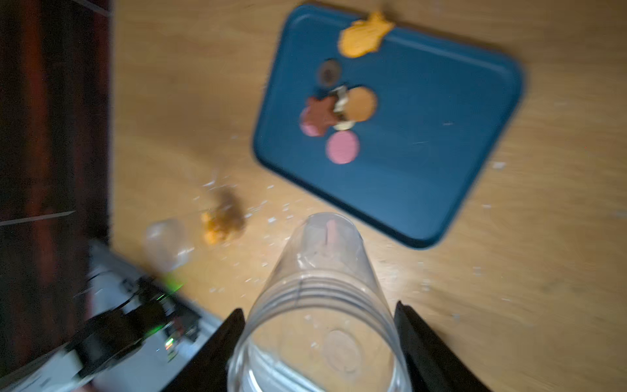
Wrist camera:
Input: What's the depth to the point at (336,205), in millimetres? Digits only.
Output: 318
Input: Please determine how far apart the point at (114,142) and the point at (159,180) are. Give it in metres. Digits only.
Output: 0.170
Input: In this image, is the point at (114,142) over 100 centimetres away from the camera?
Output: No
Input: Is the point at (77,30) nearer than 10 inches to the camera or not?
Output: No
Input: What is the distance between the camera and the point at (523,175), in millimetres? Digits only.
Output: 238
